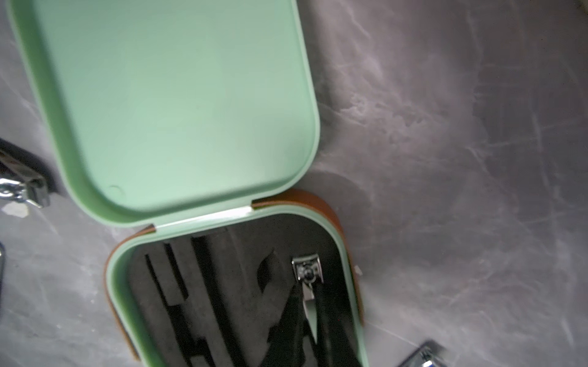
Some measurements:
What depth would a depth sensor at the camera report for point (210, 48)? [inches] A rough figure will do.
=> 3
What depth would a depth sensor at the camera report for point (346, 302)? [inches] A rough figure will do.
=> 4
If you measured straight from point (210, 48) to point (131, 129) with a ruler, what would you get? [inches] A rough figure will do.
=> 2
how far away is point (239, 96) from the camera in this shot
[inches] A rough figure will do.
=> 3
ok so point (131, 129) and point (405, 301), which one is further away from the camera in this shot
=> point (405, 301)
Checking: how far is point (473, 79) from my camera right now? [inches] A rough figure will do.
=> 3
